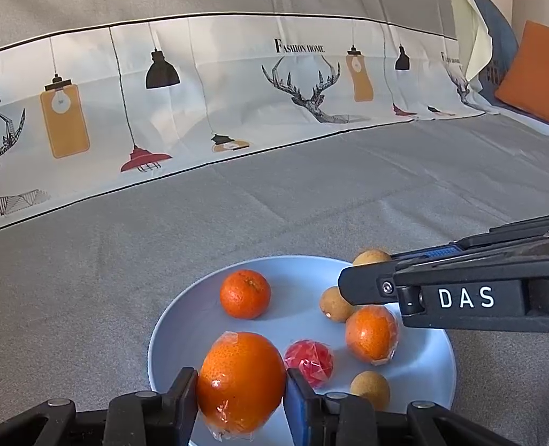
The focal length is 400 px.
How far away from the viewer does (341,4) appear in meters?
0.79

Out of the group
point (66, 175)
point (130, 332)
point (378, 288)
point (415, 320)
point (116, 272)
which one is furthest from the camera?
point (66, 175)

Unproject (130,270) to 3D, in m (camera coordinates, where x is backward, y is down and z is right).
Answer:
(-0.353, 0.042, -0.134)

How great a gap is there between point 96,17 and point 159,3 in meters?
0.11

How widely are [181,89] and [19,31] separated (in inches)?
11.42

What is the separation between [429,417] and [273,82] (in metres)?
0.72

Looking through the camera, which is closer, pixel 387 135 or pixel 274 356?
pixel 274 356

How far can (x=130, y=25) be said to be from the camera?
0.56m

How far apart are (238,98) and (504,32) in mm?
1214

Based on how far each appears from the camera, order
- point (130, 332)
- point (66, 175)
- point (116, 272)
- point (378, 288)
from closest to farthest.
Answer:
point (378, 288) < point (130, 332) < point (116, 272) < point (66, 175)

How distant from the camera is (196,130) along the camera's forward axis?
65.2 centimetres

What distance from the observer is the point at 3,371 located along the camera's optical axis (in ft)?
0.76

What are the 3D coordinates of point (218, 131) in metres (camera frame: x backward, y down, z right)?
(-0.667, -0.158, -0.094)

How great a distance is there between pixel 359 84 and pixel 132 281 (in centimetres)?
70.6

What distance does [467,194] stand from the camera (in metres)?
0.53

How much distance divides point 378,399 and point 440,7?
1.20 m

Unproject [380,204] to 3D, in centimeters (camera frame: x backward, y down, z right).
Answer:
(-48.2, -2.5, 13.0)

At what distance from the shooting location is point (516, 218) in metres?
0.47

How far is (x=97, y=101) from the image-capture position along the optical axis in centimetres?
55.8

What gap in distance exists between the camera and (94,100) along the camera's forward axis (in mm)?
556

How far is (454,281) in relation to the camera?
4.36 inches

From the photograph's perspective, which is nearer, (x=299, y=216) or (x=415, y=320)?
(x=415, y=320)

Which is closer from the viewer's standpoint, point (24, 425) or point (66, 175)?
point (24, 425)
